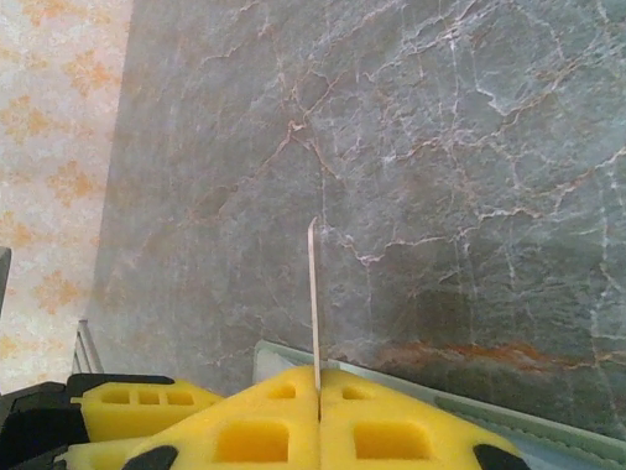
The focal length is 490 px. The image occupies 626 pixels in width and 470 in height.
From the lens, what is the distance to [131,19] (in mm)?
557

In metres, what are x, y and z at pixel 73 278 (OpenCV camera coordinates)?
(-0.316, 0.058, 0.645)

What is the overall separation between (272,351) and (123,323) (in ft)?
0.942

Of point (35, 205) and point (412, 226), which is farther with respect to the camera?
point (35, 205)

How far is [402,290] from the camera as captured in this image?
0.450 feet

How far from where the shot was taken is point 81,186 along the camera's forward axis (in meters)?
0.626

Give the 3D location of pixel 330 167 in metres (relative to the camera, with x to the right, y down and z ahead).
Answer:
(0.006, -0.024, 0.173)

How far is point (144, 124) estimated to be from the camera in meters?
0.443

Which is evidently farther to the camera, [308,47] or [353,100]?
[308,47]

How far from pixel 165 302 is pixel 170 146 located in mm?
114

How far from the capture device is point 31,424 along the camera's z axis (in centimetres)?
16.7

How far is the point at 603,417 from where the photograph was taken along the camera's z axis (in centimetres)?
8.9

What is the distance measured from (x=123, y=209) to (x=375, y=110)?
39.0 centimetres

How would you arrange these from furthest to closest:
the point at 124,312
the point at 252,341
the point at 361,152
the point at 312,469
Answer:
the point at 124,312
the point at 252,341
the point at 361,152
the point at 312,469

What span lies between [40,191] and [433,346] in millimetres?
611

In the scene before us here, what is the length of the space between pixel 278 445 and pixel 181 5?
0.379 metres

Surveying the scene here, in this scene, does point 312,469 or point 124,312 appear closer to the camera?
point 312,469

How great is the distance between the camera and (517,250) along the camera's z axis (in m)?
0.107

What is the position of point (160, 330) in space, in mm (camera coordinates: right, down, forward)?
(-105, 66, 337)

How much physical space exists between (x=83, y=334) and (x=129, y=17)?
1.338ft

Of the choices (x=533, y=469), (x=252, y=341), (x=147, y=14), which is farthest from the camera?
(x=147, y=14)

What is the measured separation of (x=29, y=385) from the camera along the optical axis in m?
0.645

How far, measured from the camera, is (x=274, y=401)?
3.08 inches
